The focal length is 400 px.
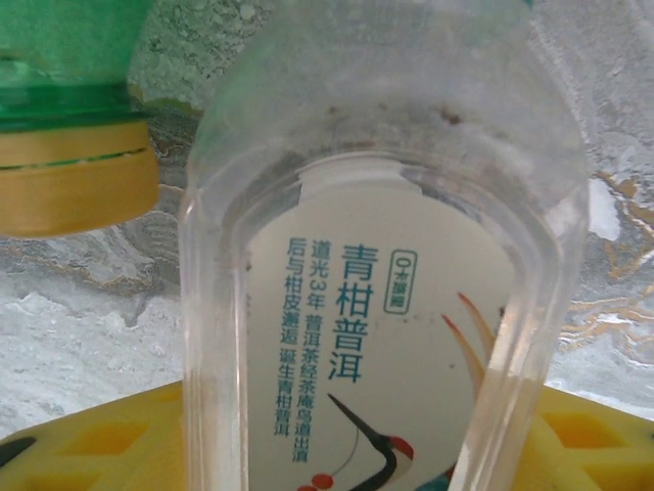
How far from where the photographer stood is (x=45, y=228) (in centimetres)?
6.6

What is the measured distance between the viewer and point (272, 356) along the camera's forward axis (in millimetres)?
61

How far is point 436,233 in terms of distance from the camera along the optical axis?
0.195 feet

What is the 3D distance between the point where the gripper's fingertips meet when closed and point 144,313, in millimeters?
64

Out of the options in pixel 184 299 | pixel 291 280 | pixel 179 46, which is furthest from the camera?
pixel 184 299

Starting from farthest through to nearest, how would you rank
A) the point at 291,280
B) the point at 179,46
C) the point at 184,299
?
the point at 184,299
the point at 179,46
the point at 291,280

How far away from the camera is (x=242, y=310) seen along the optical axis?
2.40 inches

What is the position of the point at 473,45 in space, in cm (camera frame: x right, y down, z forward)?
(3.4, -4.8, 9.6)

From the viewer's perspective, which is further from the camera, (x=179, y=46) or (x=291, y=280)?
(x=179, y=46)

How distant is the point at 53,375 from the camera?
4.89 inches

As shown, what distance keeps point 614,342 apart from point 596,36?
0.090 m

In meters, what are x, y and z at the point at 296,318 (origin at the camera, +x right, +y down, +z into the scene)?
(-0.005, 0.011, 0.060)

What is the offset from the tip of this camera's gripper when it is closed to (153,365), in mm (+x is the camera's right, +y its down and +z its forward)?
(-57, 2, 31)

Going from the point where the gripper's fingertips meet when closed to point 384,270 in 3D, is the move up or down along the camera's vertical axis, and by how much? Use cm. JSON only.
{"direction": "up", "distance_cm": 3.1}

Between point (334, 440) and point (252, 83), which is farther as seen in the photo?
point (252, 83)

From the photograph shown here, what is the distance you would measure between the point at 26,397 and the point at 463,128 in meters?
0.155

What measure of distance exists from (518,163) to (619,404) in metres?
0.093

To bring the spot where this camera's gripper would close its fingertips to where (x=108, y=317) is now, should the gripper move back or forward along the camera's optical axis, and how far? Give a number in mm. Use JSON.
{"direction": "forward", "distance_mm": 25}

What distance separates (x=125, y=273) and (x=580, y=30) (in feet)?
0.439

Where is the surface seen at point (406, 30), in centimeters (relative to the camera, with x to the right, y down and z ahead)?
(1.8, -5.1, 9.4)

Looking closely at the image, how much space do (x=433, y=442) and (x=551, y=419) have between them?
0.86 inches

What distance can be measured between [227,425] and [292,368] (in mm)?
17

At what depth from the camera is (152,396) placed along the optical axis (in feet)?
0.255

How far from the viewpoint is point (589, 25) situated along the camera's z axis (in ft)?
0.311

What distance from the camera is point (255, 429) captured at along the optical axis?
2.51 inches

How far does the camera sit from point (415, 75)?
9.8 cm

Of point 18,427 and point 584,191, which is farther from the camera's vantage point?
point 18,427
